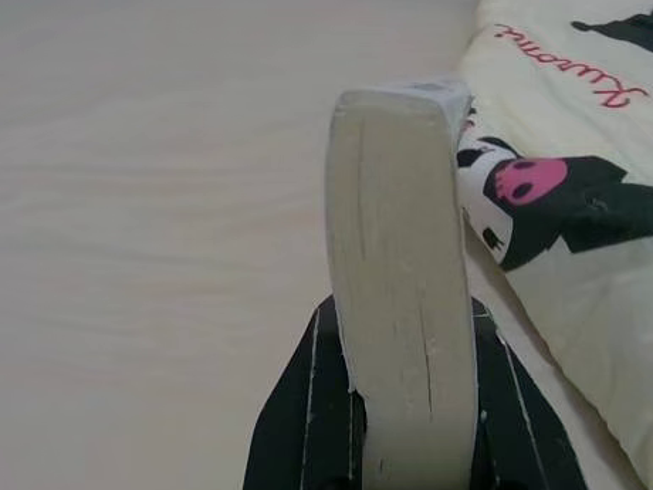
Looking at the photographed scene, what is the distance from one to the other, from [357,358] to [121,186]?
43.3cm

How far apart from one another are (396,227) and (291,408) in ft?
0.084

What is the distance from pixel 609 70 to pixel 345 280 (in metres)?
0.505

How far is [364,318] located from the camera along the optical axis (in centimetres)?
7.2

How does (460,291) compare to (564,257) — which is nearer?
(460,291)

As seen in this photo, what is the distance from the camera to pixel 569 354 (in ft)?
0.975

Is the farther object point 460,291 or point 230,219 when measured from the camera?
point 230,219

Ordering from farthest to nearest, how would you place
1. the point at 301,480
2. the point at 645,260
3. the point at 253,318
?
the point at 253,318 → the point at 645,260 → the point at 301,480

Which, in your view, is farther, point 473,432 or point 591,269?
point 591,269

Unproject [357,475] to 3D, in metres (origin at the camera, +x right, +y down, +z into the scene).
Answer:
(0.003, 0.025, 0.063)

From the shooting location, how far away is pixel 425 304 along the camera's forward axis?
2.80 inches

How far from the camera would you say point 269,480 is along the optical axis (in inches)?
2.47

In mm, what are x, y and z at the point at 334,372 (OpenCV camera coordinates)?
(1, 16, 75)

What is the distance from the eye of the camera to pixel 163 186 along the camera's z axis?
46.7cm

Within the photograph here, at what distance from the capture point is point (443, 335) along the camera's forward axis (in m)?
0.070

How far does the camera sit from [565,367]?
0.304 metres

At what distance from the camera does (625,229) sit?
0.898 ft

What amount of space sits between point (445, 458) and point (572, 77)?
1.576 ft

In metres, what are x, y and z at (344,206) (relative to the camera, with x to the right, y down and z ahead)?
(0.002, -0.005, 0.076)

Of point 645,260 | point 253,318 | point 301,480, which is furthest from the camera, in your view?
point 253,318

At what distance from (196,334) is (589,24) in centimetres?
47.8

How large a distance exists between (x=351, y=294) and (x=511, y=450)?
26mm

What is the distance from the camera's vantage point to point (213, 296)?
0.373 m
